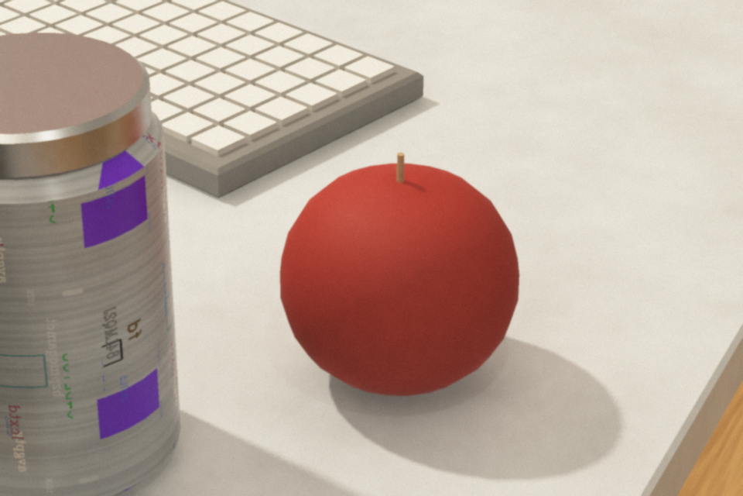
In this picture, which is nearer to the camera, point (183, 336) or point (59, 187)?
point (59, 187)

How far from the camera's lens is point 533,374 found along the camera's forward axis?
2.337ft

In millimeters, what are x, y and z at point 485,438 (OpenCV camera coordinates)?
(39, 65, 679)

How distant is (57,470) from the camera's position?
62.9cm

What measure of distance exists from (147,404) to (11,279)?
7.0 centimetres

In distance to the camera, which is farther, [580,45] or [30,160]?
[580,45]

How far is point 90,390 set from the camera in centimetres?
61.8

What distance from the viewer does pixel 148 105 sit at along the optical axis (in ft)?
1.991

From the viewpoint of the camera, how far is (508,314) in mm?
681

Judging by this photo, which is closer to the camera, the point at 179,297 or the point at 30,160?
the point at 30,160

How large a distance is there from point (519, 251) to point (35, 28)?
28.2 cm

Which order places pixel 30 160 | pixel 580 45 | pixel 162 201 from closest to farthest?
pixel 30 160 → pixel 162 201 → pixel 580 45

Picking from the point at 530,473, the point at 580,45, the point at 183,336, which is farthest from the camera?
the point at 580,45

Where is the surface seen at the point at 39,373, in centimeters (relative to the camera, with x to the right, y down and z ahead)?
(-10.2, 3.8, 61.0)

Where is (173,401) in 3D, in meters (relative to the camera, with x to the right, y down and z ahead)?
(-0.065, 0.050, 0.656)

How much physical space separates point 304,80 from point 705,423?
0.271 metres

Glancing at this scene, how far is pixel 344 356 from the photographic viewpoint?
0.668 m

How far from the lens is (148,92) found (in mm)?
606

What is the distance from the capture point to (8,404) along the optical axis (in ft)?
2.020

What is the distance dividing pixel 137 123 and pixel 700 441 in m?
0.244

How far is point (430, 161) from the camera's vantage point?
855mm

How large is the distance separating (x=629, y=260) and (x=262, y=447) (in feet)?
0.612

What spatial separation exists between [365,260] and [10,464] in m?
0.132
